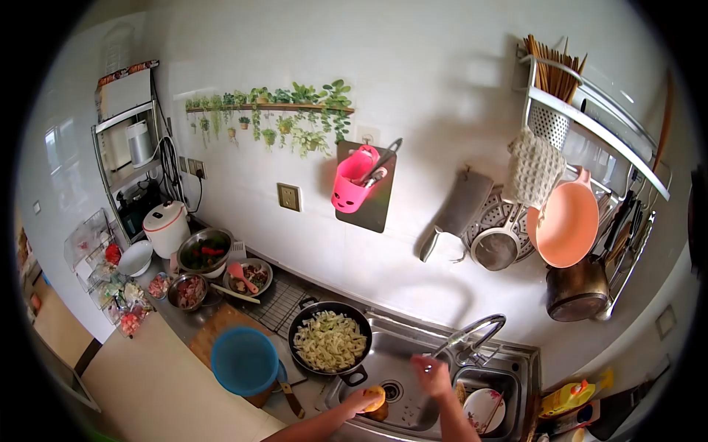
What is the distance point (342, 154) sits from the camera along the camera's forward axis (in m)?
0.55

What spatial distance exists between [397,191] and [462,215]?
17.1 cm

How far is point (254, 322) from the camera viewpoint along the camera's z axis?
0.69 meters

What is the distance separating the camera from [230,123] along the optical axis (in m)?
0.63

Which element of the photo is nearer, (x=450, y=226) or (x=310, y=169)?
(x=450, y=226)

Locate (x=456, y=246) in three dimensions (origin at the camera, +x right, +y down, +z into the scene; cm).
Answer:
(25.4, 6.4, 56.4)

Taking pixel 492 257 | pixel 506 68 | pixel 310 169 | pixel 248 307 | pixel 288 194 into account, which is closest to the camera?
pixel 506 68

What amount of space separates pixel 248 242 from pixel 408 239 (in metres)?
0.70

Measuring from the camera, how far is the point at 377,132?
48.9cm

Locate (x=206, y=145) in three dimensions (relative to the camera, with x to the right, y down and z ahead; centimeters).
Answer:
(-62.4, -31.4, 72.5)

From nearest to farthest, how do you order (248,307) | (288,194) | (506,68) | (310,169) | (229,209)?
1. (506,68)
2. (310,169)
3. (288,194)
4. (248,307)
5. (229,209)

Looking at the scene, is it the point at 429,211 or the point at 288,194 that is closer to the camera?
the point at 429,211

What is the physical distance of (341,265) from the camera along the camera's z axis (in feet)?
2.51

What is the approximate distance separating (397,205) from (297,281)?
0.55 m

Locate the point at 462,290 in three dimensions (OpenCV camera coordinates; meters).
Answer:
(0.316, 0.211, 0.632)

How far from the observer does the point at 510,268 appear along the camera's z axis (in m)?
0.52

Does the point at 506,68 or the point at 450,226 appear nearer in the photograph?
the point at 506,68

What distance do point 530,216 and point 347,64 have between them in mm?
493

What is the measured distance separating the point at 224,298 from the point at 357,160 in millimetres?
749

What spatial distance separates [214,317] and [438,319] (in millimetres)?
838

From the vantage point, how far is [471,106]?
1.235 feet

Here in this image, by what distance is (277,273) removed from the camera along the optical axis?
0.90 meters

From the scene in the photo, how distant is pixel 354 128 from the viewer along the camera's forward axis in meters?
0.50
